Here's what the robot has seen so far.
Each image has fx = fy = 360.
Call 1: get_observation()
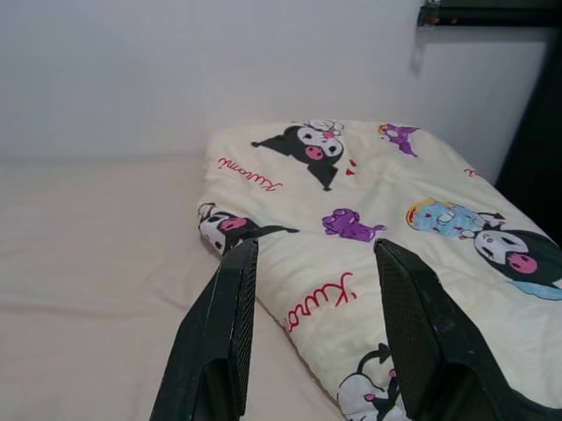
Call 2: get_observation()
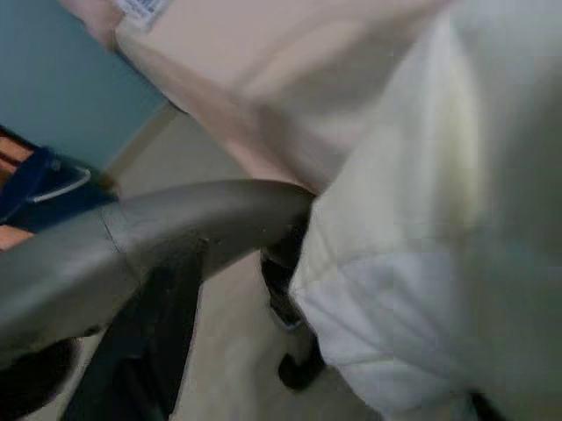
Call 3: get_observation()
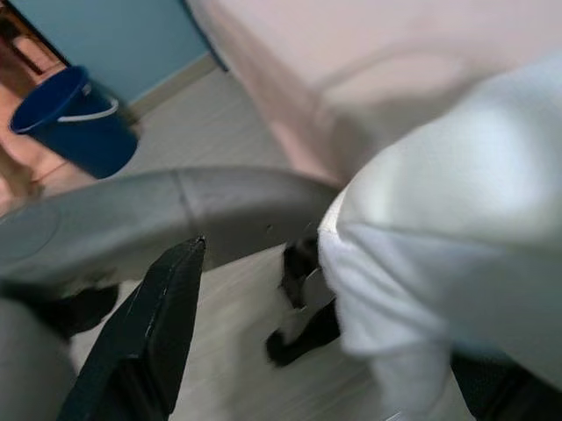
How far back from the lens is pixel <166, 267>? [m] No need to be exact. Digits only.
0.09
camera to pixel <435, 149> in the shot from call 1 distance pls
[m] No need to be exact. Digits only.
0.88
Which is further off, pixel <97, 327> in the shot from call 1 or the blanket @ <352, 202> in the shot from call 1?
blanket @ <352, 202> in the shot from call 1
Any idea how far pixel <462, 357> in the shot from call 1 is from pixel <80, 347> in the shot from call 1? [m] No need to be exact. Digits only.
0.53
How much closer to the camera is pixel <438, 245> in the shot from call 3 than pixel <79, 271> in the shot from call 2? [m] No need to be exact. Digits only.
0.18
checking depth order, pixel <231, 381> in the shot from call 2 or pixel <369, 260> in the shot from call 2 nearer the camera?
pixel <369, 260> in the shot from call 2
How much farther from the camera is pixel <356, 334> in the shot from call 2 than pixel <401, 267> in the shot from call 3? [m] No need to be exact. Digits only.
0.02
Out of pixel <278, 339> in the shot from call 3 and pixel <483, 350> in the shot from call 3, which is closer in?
pixel <483, 350> in the shot from call 3
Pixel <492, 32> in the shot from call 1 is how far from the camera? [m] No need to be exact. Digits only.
0.90
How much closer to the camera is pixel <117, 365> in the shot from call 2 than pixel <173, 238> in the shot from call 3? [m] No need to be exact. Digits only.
0.21
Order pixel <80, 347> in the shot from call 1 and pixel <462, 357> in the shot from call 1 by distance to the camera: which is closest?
pixel <462, 357> in the shot from call 1
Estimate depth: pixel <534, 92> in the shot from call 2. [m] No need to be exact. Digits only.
0.10
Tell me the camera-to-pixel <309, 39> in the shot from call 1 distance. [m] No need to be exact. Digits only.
0.84
